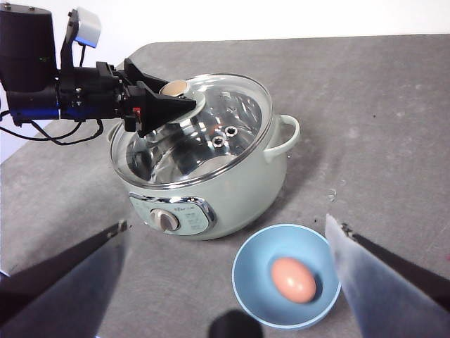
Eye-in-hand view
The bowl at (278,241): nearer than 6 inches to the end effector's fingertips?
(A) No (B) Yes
A
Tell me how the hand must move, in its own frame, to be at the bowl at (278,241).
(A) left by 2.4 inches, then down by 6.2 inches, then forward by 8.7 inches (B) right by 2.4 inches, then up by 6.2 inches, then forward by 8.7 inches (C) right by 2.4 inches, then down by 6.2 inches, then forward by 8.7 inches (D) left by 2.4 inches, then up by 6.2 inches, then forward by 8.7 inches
C
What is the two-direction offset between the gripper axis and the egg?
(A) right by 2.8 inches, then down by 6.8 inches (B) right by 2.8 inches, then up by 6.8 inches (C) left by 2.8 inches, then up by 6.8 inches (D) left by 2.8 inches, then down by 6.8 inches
A
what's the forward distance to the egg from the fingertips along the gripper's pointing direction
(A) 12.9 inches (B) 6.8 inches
B
